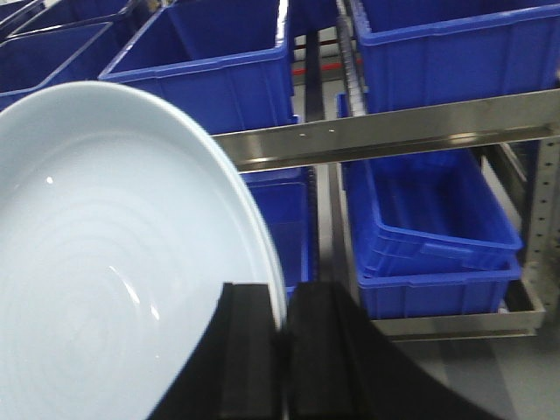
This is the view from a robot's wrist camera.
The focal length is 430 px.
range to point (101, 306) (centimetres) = 16.8
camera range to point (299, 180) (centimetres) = 141.6
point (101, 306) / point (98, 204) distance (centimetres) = 4.0
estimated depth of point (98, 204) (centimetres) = 17.5
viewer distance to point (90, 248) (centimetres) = 17.3
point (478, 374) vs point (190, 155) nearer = point (190, 155)
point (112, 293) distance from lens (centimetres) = 16.7
